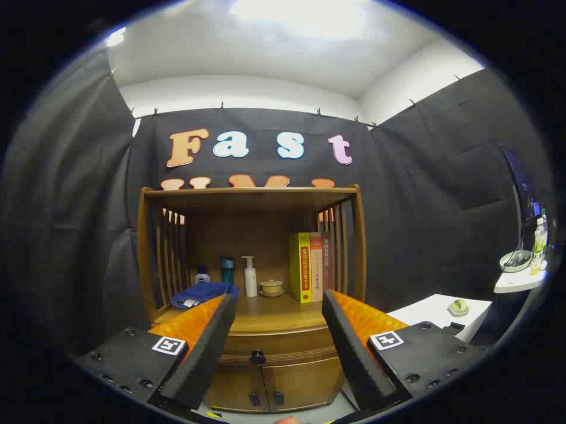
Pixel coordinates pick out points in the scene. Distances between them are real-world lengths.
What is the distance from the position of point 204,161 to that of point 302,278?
43.34 inches

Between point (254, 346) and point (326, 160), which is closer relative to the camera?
point (254, 346)

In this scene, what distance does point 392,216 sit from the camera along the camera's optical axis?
1.398 m

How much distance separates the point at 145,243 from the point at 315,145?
1.439 meters

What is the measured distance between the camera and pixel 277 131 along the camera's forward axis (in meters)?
1.444

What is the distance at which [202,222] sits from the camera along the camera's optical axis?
0.761 metres

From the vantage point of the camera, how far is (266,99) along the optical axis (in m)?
1.671

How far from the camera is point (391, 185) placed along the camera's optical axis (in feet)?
4.823

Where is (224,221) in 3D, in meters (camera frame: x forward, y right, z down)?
(0.783, -0.245, 0.043)

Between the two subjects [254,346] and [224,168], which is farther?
[224,168]

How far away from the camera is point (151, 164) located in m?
1.118

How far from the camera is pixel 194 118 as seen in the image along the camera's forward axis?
129.1 centimetres

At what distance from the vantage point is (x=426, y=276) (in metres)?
1.063

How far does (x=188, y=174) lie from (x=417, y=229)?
1.733 meters

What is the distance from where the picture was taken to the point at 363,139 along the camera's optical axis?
1614mm

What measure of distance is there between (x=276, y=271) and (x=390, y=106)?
2.211m

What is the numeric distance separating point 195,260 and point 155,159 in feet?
3.180

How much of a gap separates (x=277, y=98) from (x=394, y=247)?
1.978 m

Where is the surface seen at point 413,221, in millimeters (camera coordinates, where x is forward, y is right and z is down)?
(1273, 1023, 75)

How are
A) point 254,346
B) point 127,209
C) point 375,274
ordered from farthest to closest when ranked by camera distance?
point 375,274
point 127,209
point 254,346

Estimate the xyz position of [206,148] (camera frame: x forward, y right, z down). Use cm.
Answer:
(127.0, -55.3, -54.4)

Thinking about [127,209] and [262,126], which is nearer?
[127,209]

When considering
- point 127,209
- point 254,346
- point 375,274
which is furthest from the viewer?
point 375,274
